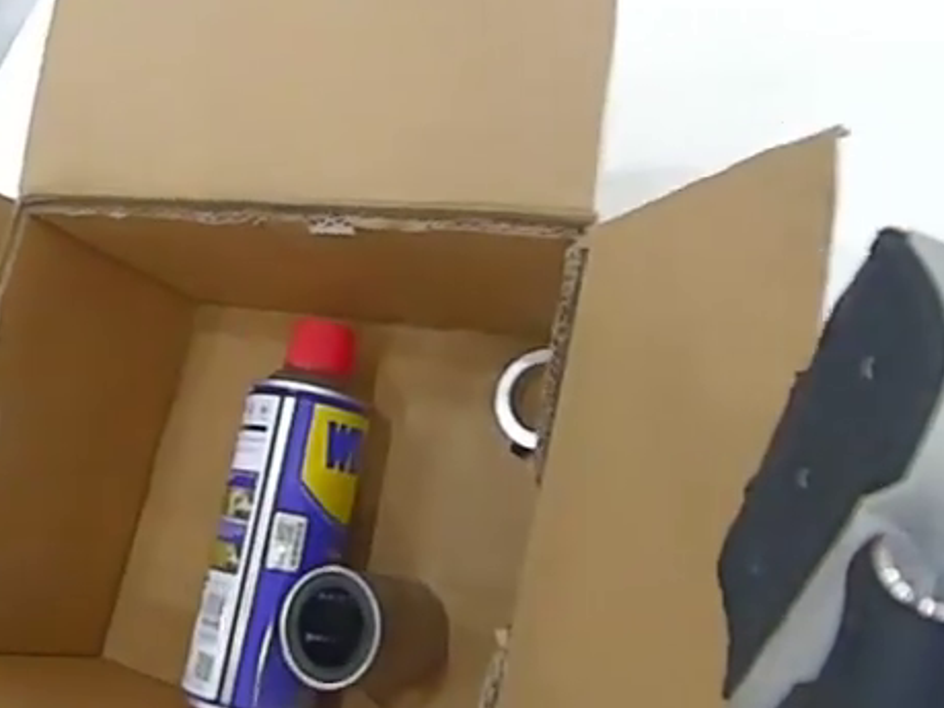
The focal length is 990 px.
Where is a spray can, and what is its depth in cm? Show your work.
Location: (293, 488)
Edges: (223, 509), (346, 535)
Span in pixels = √((346 - 223)² + (535 - 509)²) = 126 px
Physical span ≈ 6.0 cm
Depth = focal length × physical span / span in pixels = 990 × 6.0 / 126 = 47.1 cm
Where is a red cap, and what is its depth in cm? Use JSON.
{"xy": [319, 344], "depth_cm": 51.7}
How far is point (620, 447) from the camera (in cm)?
29.6
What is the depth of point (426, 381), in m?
0.523
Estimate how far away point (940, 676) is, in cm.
6.4
